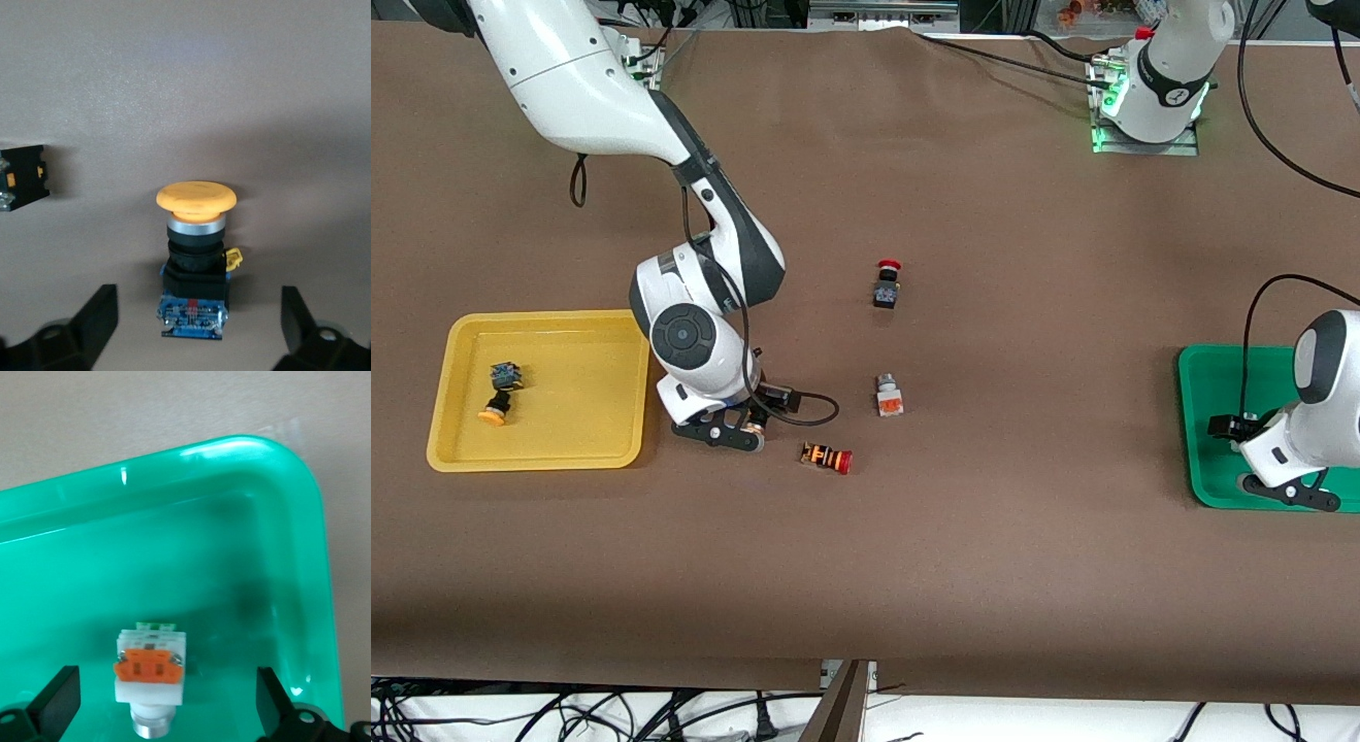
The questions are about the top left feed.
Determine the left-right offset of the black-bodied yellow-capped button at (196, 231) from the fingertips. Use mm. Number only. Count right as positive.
-2
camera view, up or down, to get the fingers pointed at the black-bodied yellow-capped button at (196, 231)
up
